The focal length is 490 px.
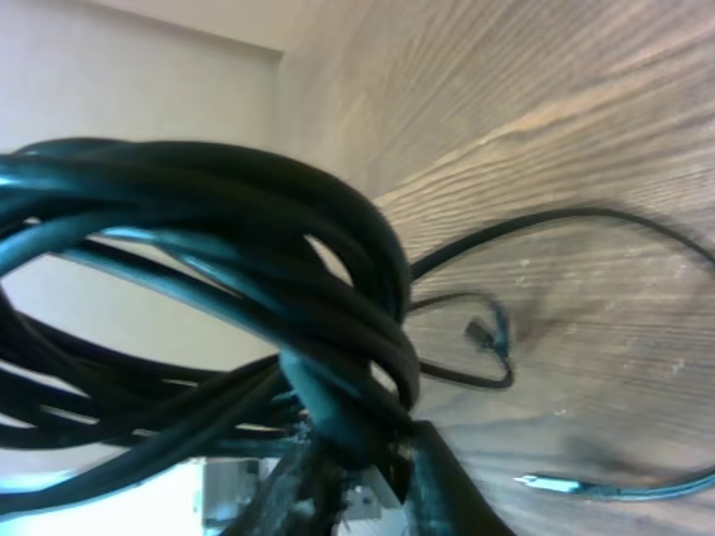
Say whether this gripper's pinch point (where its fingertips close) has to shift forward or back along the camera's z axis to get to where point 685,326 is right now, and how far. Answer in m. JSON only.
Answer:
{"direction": "forward", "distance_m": 0.083}

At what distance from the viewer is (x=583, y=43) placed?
0.760 feet

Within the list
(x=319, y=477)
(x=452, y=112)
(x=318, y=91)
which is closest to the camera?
(x=319, y=477)

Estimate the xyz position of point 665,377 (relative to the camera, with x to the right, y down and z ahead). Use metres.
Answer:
(0.122, 0.044, 0.186)

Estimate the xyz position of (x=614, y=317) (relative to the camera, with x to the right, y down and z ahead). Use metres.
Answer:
(0.114, 0.022, 0.209)

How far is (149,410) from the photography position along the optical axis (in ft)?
0.37

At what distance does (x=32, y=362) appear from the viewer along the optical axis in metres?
0.11

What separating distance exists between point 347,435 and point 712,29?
20.0 centimetres

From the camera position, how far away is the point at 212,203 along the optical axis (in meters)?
0.08

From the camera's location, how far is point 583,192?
0.750ft

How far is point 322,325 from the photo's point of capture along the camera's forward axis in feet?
0.28

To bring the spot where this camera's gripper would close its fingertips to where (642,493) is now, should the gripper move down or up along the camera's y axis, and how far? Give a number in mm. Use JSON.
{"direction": "down", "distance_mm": 58}

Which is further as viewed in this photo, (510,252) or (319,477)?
(510,252)

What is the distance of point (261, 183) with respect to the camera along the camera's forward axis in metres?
0.09

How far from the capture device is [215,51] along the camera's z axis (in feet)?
3.04

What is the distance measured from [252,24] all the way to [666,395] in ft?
2.79

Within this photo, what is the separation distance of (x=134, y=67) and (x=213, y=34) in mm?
153

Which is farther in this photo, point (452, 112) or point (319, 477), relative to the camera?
point (452, 112)

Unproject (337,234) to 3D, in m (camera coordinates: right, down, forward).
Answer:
(-0.004, -0.006, 0.091)

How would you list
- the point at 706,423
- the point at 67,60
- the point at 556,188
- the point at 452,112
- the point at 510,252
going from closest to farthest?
the point at 706,423
the point at 556,188
the point at 510,252
the point at 452,112
the point at 67,60

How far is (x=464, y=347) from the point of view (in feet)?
1.04

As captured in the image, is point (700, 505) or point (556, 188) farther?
point (556, 188)

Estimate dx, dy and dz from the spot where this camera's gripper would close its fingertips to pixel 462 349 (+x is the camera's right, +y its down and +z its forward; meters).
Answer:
(0.065, 0.019, 0.223)

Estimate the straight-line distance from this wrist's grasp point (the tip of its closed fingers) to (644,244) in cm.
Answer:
16.0

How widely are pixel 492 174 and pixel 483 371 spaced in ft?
0.40

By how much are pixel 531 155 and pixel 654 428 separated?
15.0 centimetres

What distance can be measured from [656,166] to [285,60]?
807 mm
